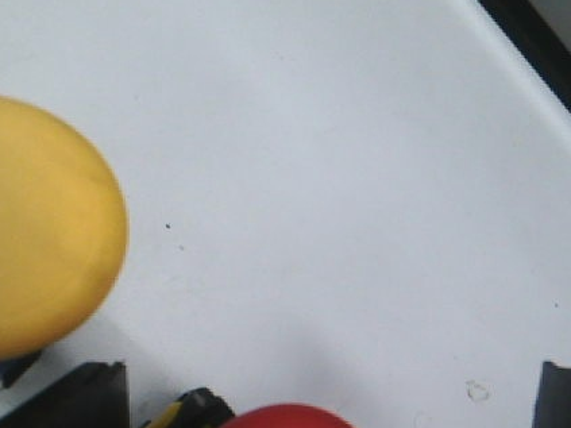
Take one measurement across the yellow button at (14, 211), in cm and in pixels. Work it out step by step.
Real size ≈ 3.7 cm
Opposite edges: (14, 100), (14, 355)
Size in the image = 355 − 100 = 255 px
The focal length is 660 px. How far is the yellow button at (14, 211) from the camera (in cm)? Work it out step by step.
Depth = focal length × real size / size in the image = 660 × 3.7 / 255 = 9.6 cm
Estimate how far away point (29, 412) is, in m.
0.09
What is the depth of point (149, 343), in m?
0.17
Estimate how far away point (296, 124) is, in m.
0.21
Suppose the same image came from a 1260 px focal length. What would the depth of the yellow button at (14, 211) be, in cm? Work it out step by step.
Depth = focal length × real size / size in the image = 1260 × 3.7 / 255 = 18.3 cm
